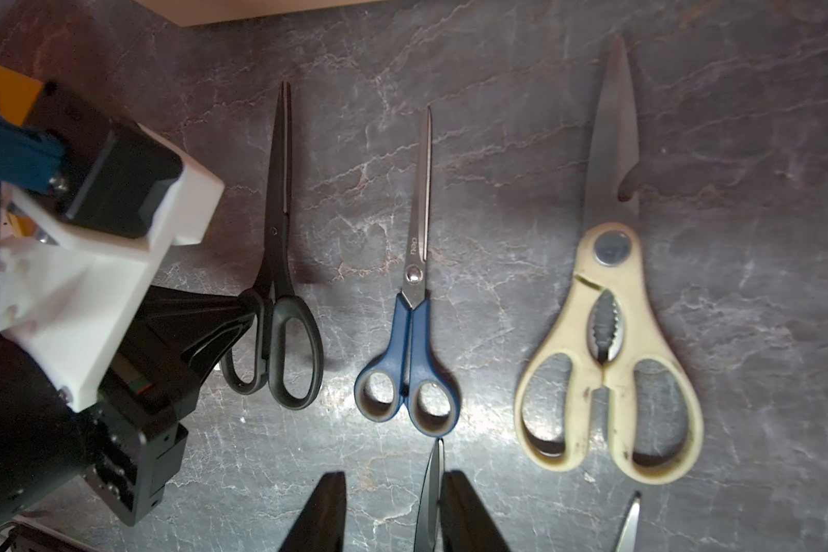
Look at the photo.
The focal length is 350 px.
the black-handled scissors at (279, 292) camera range:
220 millimeters
the black-handled scissors at (279, 292) left or right of hand:
Left
